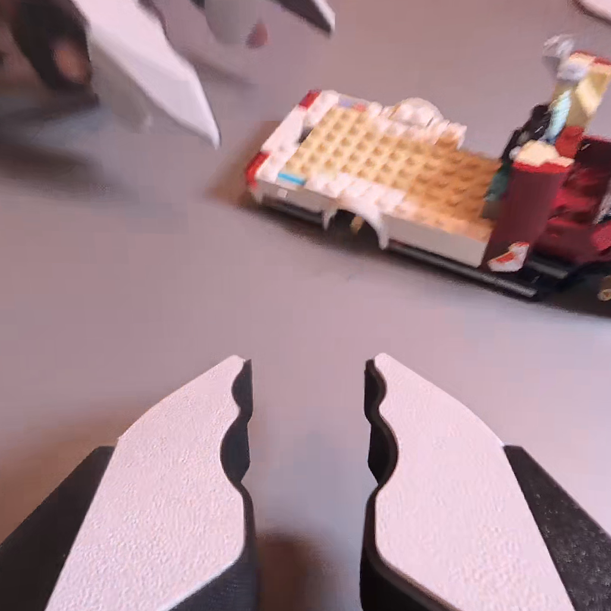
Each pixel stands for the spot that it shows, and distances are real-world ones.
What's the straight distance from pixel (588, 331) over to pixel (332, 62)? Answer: 21.5 centimeters
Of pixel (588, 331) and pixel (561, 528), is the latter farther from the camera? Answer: no
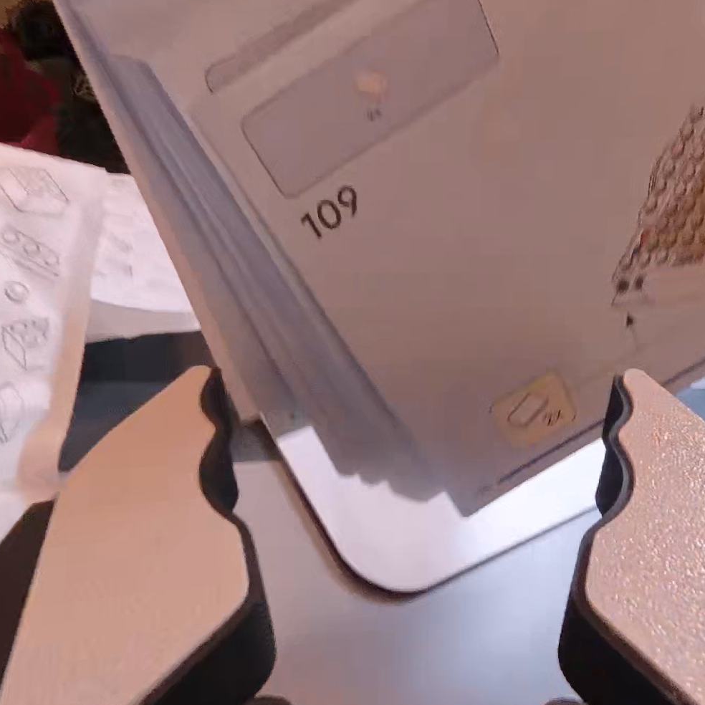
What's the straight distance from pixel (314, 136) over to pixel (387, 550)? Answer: 18.1 centimeters
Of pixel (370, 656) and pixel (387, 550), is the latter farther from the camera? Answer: yes
